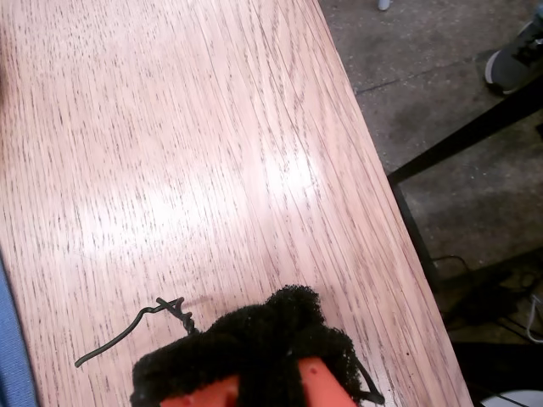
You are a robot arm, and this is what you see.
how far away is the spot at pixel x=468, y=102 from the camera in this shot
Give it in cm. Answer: 65.0
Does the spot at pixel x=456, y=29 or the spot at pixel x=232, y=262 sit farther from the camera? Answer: spot at pixel x=456, y=29
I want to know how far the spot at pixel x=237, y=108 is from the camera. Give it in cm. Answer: 9.2
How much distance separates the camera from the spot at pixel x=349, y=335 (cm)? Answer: 8.3
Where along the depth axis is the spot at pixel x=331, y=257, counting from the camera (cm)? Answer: 8.5
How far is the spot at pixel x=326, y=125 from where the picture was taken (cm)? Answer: 9.0
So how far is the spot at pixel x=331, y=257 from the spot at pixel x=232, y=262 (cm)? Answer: 3.0
